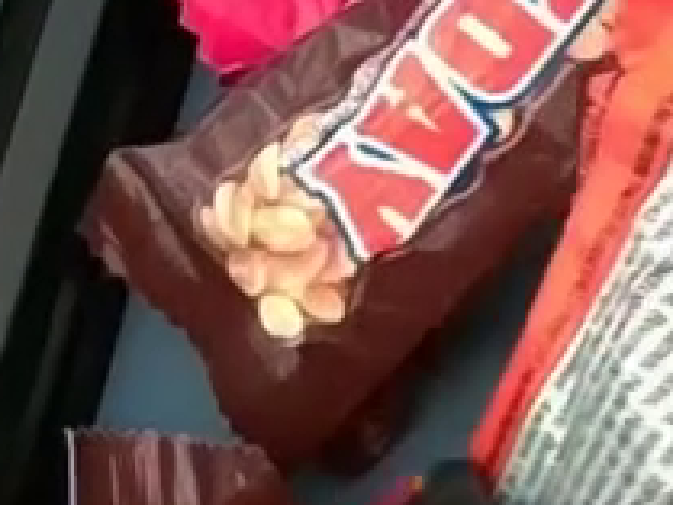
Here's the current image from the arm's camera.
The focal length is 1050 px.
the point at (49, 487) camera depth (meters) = 0.12
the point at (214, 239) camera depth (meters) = 0.11
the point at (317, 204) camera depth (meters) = 0.10
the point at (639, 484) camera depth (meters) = 0.08
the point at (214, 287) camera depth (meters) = 0.11
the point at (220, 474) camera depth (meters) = 0.10
